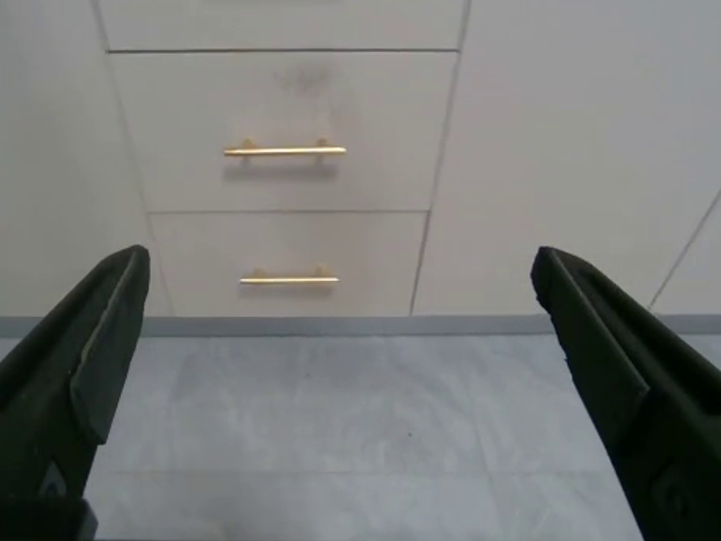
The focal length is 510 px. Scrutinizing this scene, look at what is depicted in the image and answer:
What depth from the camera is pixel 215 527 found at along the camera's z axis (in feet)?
2.23

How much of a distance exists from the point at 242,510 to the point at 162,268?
1.206 feet

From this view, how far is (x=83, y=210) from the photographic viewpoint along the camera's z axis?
0.67 m

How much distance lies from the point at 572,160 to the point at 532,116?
0.314 ft

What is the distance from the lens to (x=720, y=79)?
0.64 meters

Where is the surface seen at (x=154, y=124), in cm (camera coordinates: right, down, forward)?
(-24.8, -17.5, 59.3)

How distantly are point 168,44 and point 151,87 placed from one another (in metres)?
0.05

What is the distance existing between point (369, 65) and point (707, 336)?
31.69 inches

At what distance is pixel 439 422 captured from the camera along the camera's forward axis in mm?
817

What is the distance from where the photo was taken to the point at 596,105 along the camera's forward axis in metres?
0.64

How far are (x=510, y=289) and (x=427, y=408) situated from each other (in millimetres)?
232

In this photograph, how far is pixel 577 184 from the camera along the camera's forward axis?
2.373 ft

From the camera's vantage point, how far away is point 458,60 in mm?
586

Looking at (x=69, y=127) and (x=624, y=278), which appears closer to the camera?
(x=69, y=127)

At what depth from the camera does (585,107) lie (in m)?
0.64

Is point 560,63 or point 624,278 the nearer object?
point 560,63

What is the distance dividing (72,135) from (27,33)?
0.394 ft

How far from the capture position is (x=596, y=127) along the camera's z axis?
2.181 ft

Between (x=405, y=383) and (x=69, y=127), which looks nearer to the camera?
(x=69, y=127)

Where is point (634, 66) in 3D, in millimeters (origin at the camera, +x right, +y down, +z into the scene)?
(308, -232, 616)

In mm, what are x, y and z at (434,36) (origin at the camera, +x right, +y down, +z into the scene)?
(79, -253, 565)
